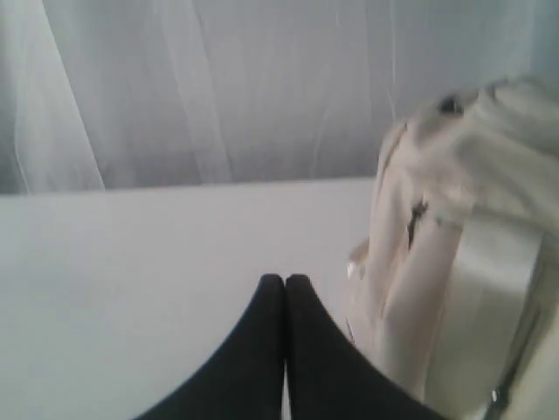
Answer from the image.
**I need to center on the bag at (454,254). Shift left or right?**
right

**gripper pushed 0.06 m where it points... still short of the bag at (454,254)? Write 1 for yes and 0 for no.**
1

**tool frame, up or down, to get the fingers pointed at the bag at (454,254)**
down

